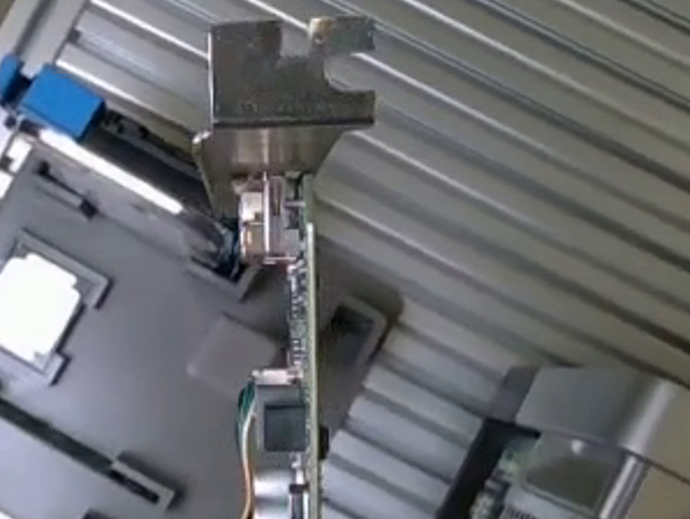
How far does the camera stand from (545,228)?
20.64 inches

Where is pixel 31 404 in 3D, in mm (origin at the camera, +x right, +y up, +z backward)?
(-167, -77, -466)

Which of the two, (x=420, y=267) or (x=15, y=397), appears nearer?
(x=15, y=397)

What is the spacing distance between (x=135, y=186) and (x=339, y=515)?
23.6cm

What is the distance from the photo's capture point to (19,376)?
464 millimetres

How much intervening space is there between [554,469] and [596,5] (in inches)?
10.54

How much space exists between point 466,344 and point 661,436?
0.176m

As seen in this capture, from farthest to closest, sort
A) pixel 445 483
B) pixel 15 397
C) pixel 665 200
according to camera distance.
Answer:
pixel 665 200, pixel 445 483, pixel 15 397

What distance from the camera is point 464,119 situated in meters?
0.525

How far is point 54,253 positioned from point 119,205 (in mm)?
90

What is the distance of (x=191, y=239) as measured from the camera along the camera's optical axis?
0.386 metres

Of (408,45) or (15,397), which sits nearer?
(15,397)

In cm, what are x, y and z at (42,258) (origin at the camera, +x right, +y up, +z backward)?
(-15.9, 0.1, -46.4)

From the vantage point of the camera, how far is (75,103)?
33.5 cm

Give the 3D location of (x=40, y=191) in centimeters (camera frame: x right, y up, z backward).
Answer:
(-16.4, 3.7, -47.6)

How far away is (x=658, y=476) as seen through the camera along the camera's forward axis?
13.43 inches

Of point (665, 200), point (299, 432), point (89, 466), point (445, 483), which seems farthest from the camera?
point (665, 200)

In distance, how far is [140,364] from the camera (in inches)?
18.78

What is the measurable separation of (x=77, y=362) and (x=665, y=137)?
0.346 meters

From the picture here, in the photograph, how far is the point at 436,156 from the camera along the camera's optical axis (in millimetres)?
520

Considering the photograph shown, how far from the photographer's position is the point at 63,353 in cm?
47.1

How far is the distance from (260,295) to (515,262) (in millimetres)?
141

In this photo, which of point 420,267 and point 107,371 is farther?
point 420,267
